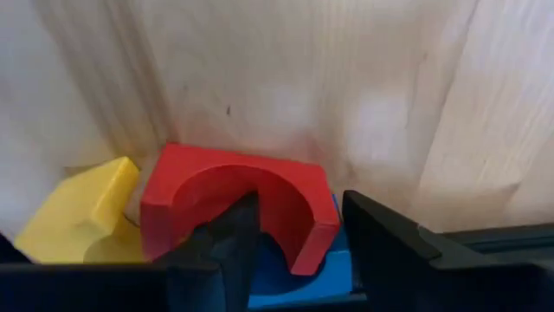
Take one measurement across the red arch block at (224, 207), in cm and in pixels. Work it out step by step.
Real size ≈ 6.0 cm
Endpoints: (142, 199), (338, 220)
Apparent size = sqrt((338 - 142)^2 + (220 - 199)^2) = 197 px
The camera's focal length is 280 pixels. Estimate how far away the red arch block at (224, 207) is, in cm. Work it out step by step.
Distance = focal length * real size / apparent size = 280 * 6.0 / 197 = 8.5 cm
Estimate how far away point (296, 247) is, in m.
0.098
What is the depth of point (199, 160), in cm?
9.6
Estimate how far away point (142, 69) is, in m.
0.085
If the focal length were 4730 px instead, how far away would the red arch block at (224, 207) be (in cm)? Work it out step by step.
Distance = focal length * real size / apparent size = 4730 * 6.0 / 197 = 144.1 cm
